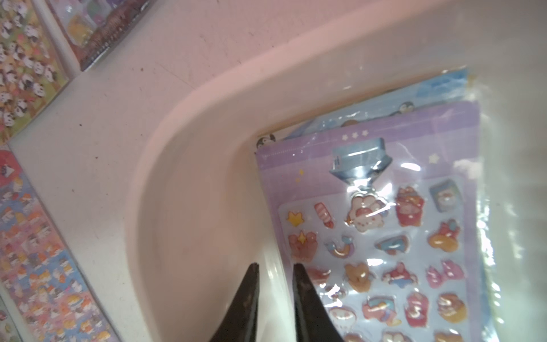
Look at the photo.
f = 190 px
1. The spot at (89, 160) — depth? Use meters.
It's about 0.139 metres away.
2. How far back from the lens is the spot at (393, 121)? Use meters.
Approximately 0.087 metres.
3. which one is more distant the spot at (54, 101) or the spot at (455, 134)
I'd go with the spot at (54, 101).
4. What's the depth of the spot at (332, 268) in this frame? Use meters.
It's roughly 0.105 metres from the lens.
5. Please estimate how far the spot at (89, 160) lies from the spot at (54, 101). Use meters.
approx 0.047 metres
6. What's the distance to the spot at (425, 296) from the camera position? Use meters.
The depth is 0.099 metres.
